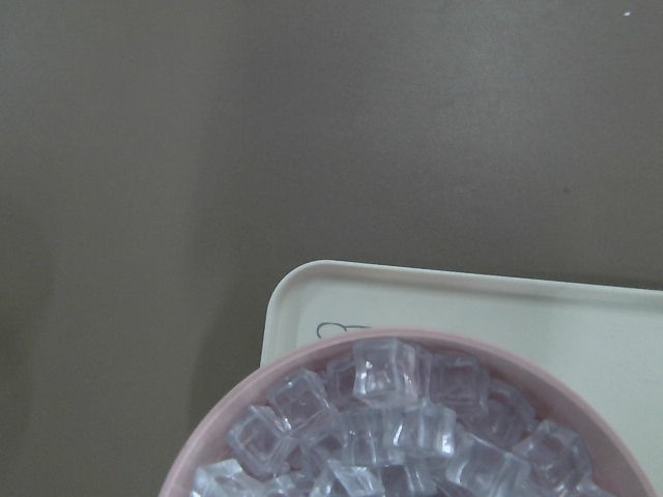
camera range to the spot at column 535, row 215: 29 cm.
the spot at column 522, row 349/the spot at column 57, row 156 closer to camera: The spot at column 522, row 349.
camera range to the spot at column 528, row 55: 30 cm.
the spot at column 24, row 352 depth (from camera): 30 cm.
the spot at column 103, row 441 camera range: 29 cm.
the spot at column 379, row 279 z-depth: 29 cm.
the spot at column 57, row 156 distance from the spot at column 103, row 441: 19 cm.
